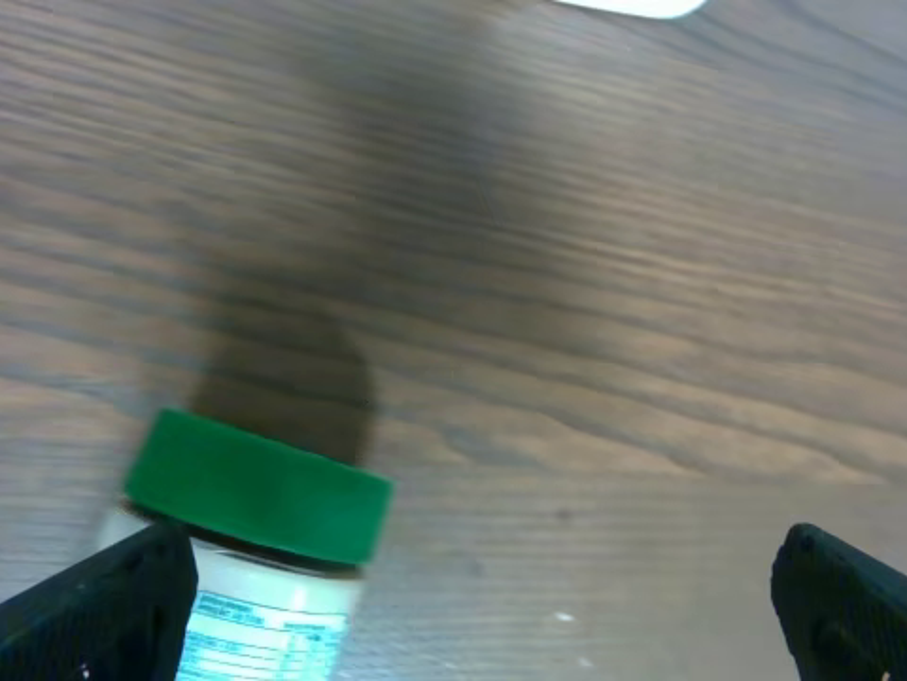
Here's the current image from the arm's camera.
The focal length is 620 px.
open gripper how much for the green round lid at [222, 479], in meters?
0.023 m.
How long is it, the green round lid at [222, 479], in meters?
0.058 m.
